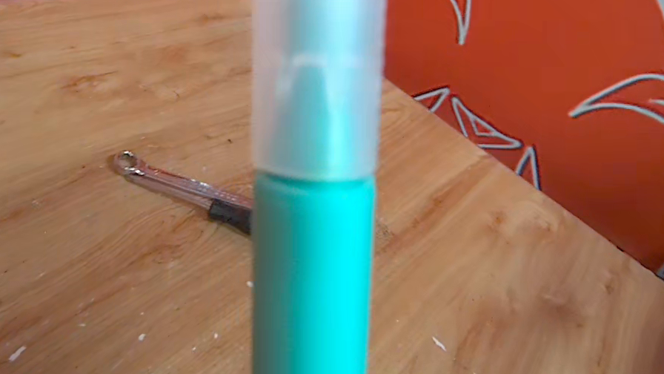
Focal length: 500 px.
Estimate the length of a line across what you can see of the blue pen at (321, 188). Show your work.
Real span ~ 1.3 cm
Edges: (254, 187), (374, 189)
Span in pixels = sqrt((374 - 254)**2 + (189 - 187)**2) = 120 px
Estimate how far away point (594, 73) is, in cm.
59.4
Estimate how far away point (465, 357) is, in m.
0.38
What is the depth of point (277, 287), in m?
0.06
